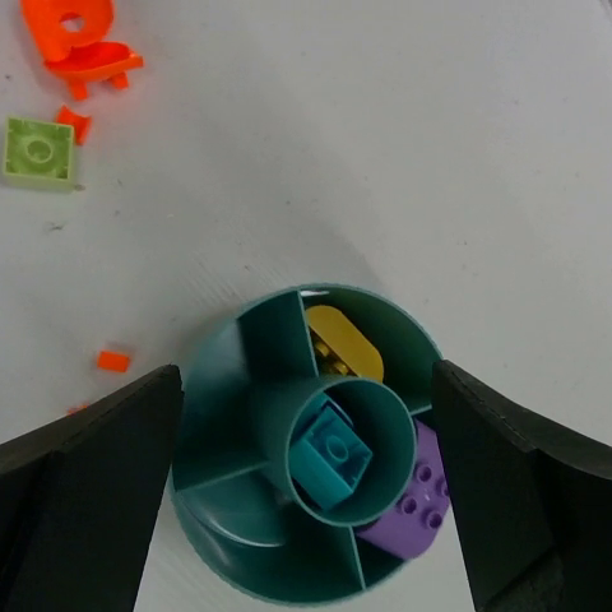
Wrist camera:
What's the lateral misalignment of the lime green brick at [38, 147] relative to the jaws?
left by 14.5 cm
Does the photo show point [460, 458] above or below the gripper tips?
below
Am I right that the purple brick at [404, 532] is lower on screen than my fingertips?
yes
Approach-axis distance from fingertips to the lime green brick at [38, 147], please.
15.5 cm
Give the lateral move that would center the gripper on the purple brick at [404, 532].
right by 4.3 cm
